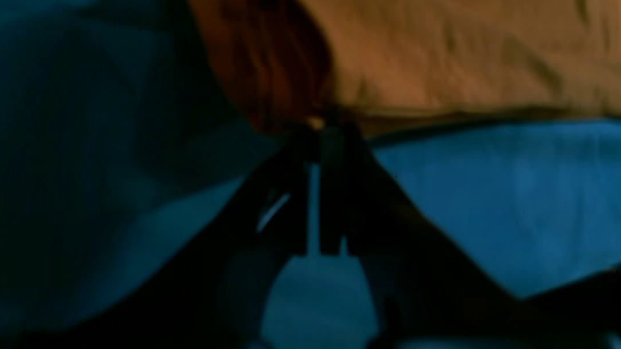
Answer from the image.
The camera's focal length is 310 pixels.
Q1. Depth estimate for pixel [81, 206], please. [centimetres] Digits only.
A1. 12.5

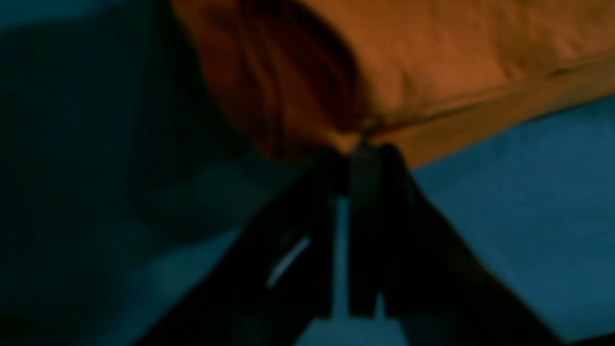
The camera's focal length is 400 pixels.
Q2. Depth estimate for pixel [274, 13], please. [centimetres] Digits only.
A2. 14.0

